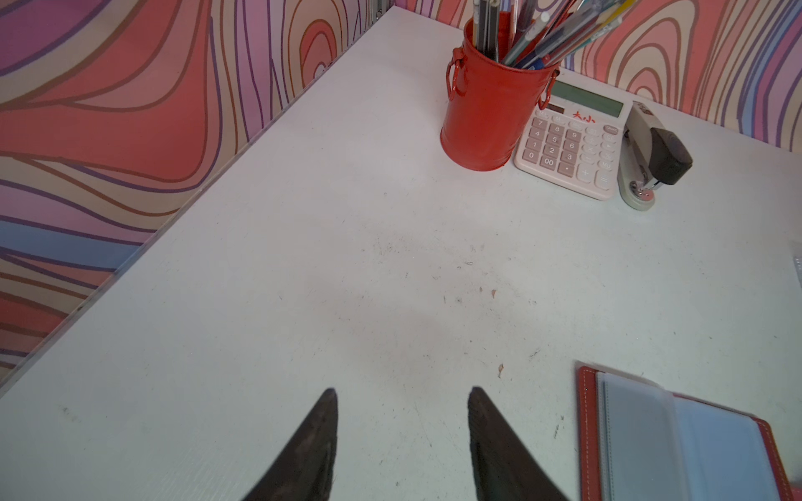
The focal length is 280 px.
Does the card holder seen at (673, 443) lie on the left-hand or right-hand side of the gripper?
Right.
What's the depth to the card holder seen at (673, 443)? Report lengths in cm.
Approximately 21.5 centimeters.
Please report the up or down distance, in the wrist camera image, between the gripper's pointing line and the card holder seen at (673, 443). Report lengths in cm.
13.5 centimeters down.
